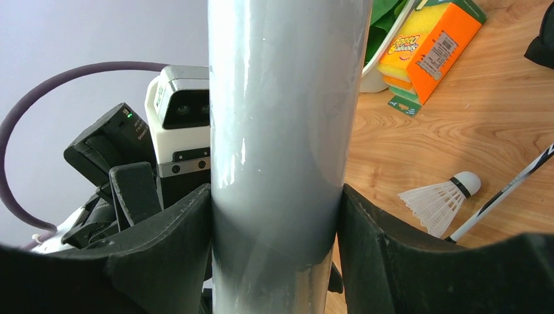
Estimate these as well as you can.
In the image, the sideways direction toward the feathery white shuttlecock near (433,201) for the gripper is right.
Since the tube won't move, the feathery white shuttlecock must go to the left in the image to meet it.
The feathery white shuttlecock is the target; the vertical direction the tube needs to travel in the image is down.
